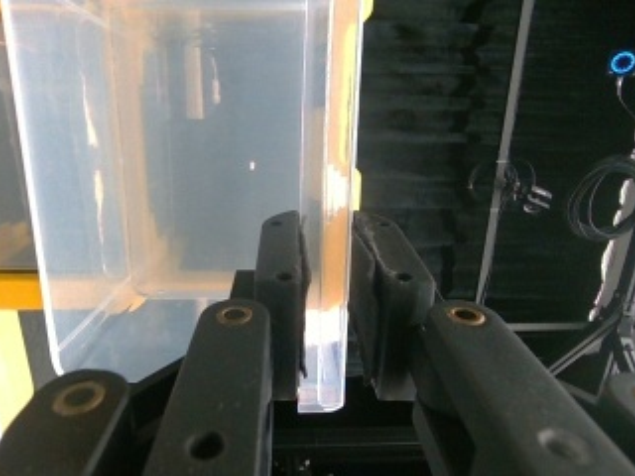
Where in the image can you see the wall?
(322, 149)

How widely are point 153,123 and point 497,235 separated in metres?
2.146

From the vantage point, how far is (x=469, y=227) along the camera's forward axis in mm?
2091

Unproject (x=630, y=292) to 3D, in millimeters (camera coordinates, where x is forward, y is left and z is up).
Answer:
(1269, -881, -154)

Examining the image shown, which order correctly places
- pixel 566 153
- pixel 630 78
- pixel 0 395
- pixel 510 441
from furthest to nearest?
pixel 566 153 > pixel 630 78 > pixel 0 395 > pixel 510 441

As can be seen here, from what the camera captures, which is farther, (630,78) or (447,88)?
(447,88)

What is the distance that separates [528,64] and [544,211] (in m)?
0.672

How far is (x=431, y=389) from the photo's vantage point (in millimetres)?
74

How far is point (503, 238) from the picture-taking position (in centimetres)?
212.5

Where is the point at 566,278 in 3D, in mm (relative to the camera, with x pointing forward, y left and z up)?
(2230, -1242, -204)

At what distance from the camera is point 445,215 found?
6.755 feet

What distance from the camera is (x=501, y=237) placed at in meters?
2.121

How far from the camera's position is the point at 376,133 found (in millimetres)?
1919

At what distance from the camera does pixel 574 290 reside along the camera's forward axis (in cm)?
225.6

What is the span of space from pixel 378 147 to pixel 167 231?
5.973ft

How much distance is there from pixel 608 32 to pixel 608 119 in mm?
363

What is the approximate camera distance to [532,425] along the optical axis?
5.3 cm

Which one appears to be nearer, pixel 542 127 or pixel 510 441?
pixel 510 441
